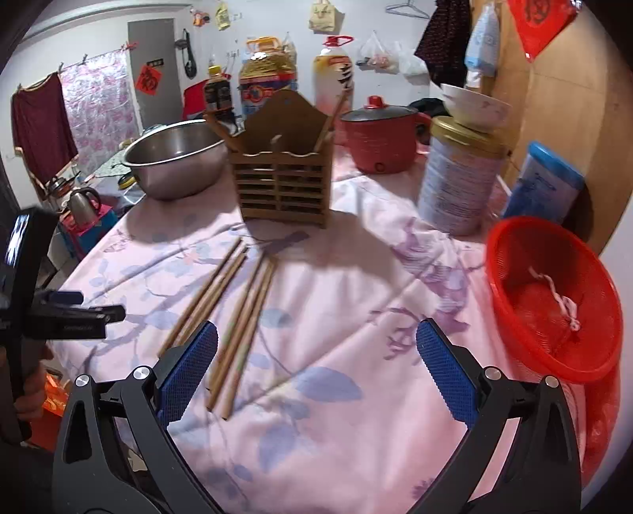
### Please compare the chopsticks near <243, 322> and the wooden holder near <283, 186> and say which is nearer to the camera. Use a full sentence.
Of the chopsticks near <243, 322> and the wooden holder near <283, 186>, the one in front from the camera's view is the chopsticks.

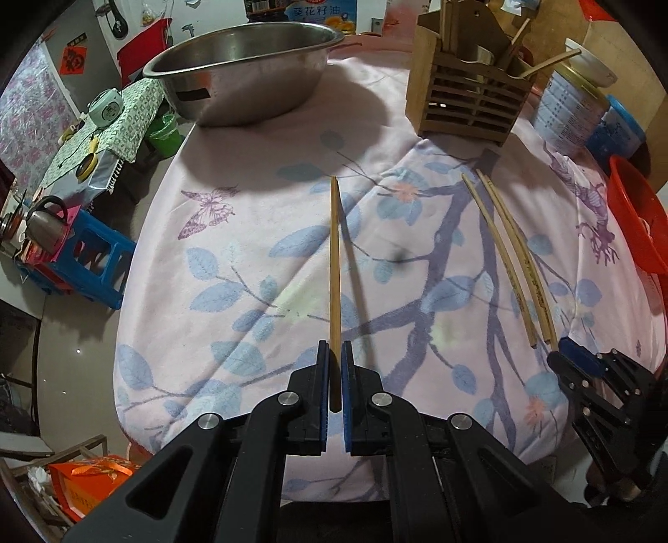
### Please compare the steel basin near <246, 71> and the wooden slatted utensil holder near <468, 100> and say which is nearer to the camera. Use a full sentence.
Of the steel basin near <246, 71> and the wooden slatted utensil holder near <468, 100>, the one in front from the camera's view is the steel basin.

